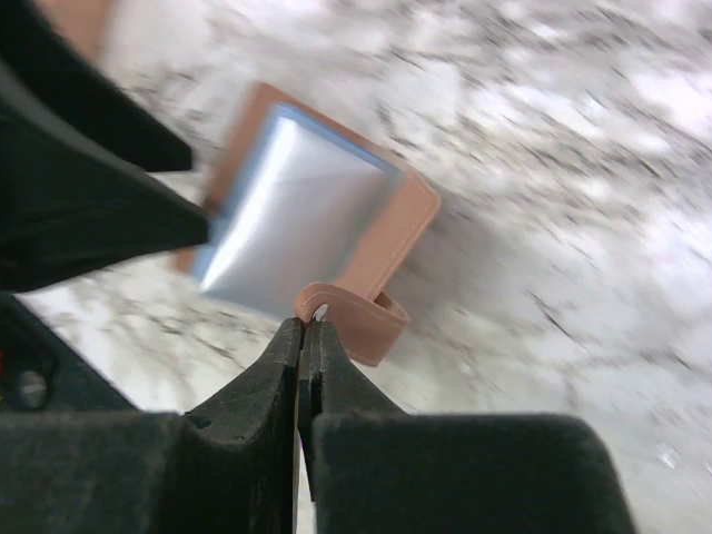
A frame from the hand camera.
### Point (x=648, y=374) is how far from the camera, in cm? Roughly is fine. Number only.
20

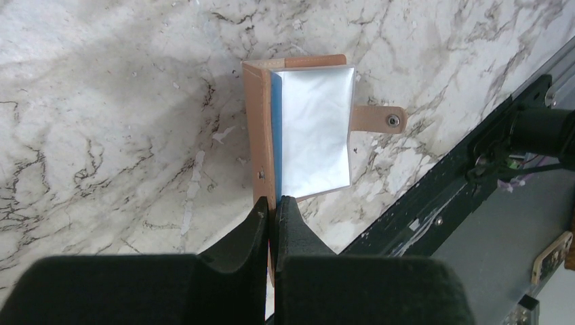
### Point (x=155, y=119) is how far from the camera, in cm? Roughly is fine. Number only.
18

